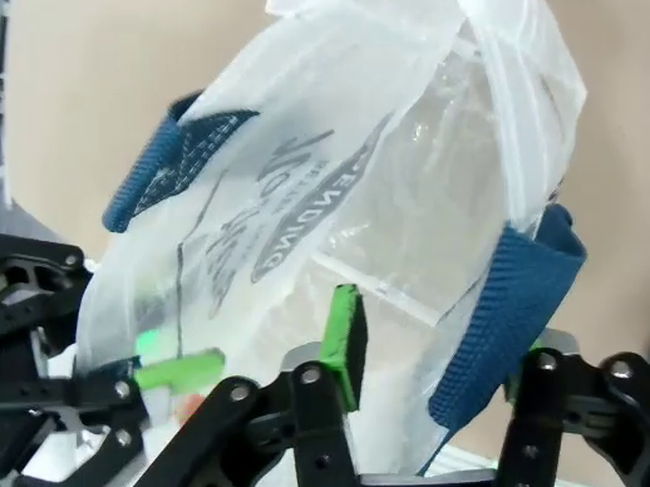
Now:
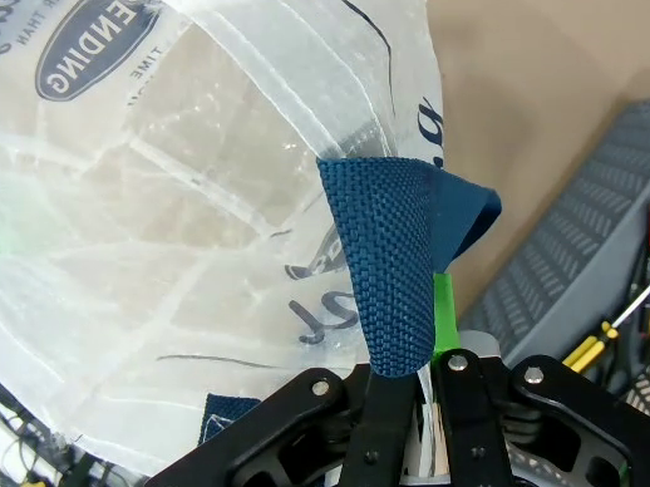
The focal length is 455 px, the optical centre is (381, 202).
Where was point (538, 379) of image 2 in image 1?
on the gripper
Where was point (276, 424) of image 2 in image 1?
on the gripper
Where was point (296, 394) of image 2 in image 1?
on the gripper
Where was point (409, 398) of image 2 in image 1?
on the gripper
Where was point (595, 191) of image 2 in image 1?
out of view
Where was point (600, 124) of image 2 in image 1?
out of view
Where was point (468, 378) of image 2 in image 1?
on the gripper
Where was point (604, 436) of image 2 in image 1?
on the gripper
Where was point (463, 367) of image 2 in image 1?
on the gripper
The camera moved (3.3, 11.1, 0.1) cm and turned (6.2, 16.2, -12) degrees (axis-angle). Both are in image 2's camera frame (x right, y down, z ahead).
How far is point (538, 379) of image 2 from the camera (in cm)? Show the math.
Match in image 1: it moves with the camera, so can't triangulate
Depth ≈ 9.3 cm
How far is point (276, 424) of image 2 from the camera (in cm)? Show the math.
Match in image 1: it moves with the camera, so can't triangulate
Depth ≈ 8.6 cm
